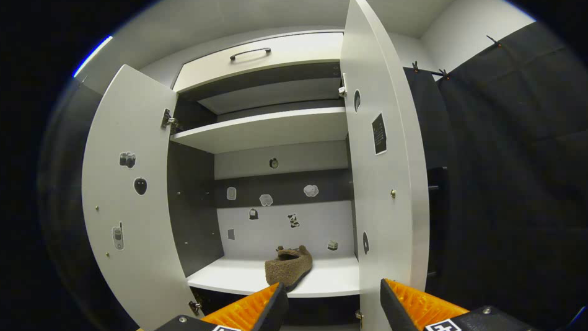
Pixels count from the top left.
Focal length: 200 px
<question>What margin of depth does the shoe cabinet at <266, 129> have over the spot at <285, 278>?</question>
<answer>182 mm.</answer>
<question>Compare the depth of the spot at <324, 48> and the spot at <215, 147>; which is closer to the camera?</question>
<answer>The spot at <324, 48>.</answer>
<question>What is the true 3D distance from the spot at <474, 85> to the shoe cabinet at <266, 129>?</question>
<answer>1023 mm.</answer>
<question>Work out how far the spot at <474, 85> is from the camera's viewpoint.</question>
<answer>606 mm.</answer>
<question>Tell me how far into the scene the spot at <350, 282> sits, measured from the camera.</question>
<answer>385 mm.</answer>
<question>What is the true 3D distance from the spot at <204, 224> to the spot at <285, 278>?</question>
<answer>389 mm.</answer>
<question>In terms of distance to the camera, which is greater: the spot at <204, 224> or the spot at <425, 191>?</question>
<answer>The spot at <204, 224>.</answer>
